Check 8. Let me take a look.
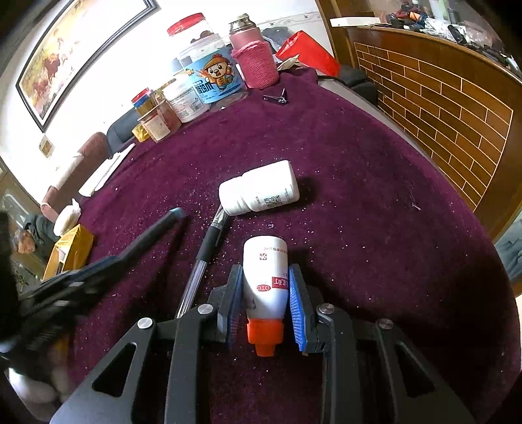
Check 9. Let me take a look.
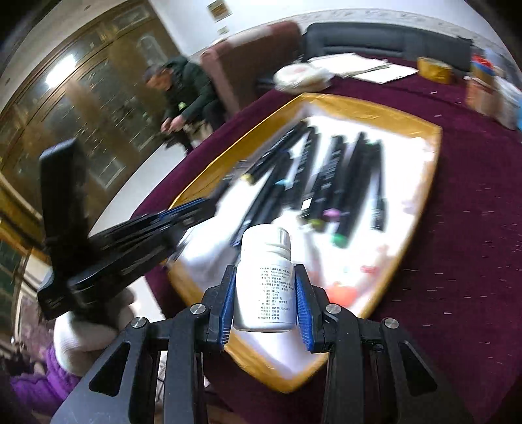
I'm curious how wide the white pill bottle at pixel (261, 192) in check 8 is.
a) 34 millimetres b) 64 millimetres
a) 34 millimetres
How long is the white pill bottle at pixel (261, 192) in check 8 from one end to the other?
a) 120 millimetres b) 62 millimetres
b) 62 millimetres
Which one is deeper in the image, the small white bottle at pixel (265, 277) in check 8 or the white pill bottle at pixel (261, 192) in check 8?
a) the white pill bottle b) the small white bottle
a) the white pill bottle
